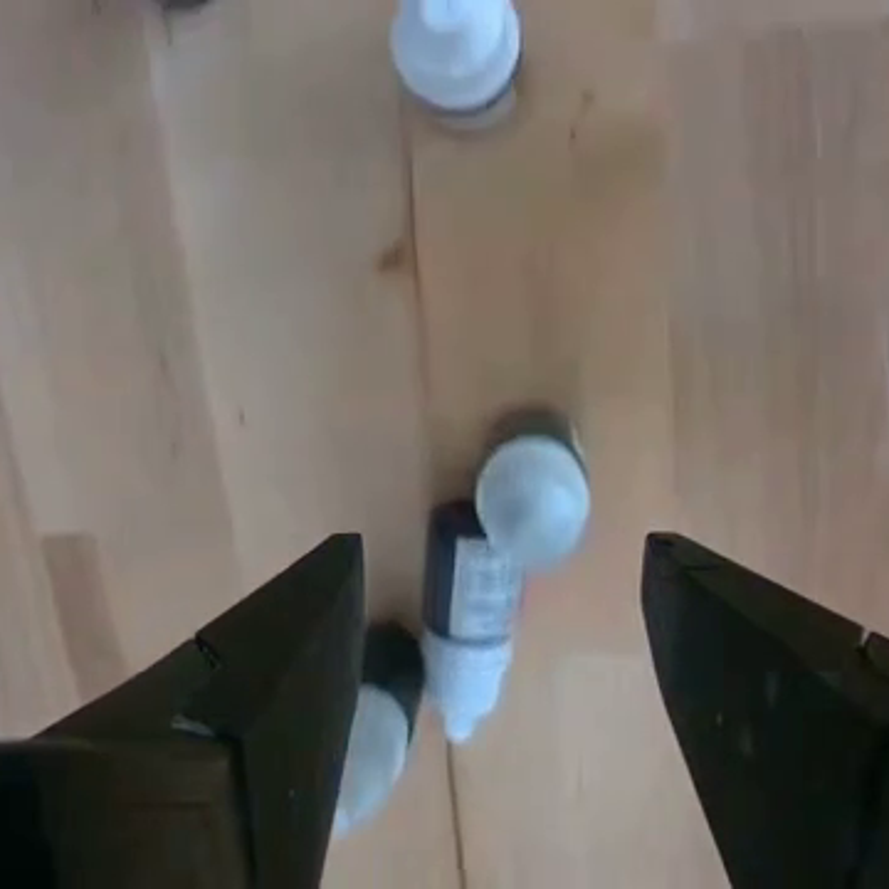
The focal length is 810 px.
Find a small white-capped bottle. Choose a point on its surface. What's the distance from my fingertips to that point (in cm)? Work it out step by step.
Where the fingertips would meet: pixel (518, 577), depth ≈ 10.9 cm
Small white-capped bottle: pixel (455, 35), depth ≈ 10.1 cm
Ahead = object depth − fingertip depth = 10.1 − 10.9 = -0.8 cm
Right of the fingertips ≈ -0.9 cm
Down from the fingertips ≈ -7.0 cm
Total distance = √(ahead² + right² + down²) = √((-0.8)² + (-0.9)² + (-7.0)²) = 7.1 cm
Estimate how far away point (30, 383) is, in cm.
16.4
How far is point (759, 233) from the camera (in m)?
0.143
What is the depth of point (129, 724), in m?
0.059
